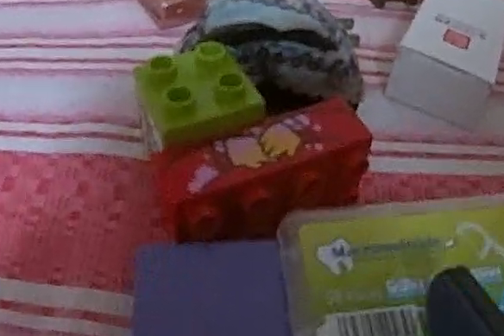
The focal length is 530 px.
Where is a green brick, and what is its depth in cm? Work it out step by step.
Location: (197, 89)
Opposite edges: (142, 109), (249, 80)
Span in pixels = √((249 − 142)² + (109 − 80)²) = 111 px
Physical span ≈ 3.3 cm
Distance = focal length × physical span / span in pixels = 530 × 3.3 / 111 = 15.8 cm
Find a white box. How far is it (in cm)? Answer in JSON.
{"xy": [451, 50], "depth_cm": 19.0}
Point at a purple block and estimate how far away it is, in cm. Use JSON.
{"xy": [210, 322], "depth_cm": 12.1}
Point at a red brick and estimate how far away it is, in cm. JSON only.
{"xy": [266, 171], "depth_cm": 14.3}
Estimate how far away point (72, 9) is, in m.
0.260
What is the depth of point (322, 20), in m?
0.173
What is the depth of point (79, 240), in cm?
16.3
